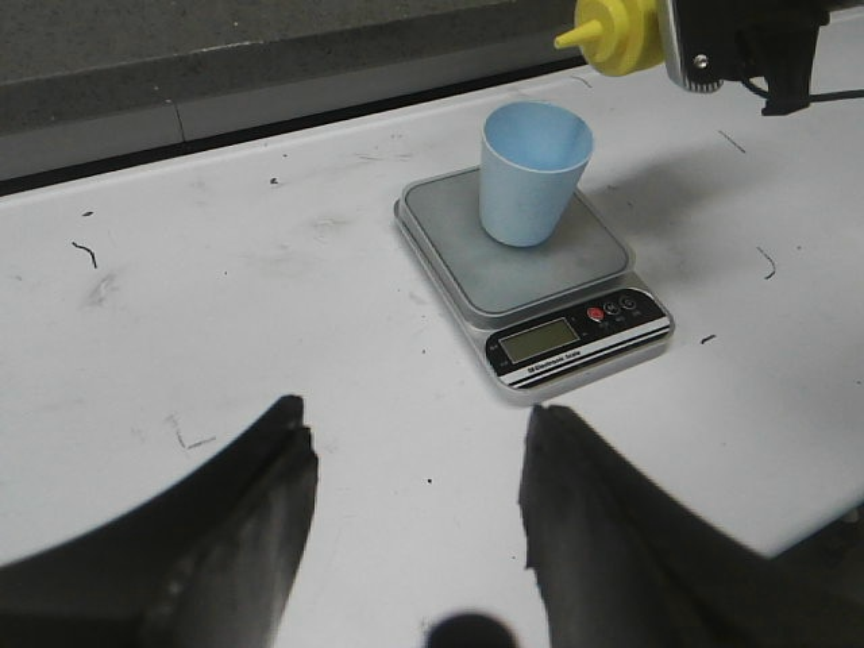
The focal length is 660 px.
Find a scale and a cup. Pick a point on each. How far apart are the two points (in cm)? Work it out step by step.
Scale: pixel (556, 316), depth ≈ 46.9 cm
Cup: pixel (537, 147), depth ≈ 47.6 cm
Gap across the image ≈ 12.2 cm
Depth gap = 47.6 - 46.9 = 0.7 cm
Total distance = sqrt(gap across the image^2 + depth gap^2) = sqrt(12.2^2 + 0.7^2) = 12.2 cm
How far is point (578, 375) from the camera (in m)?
0.448
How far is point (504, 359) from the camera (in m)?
0.442
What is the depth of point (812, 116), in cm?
70.2
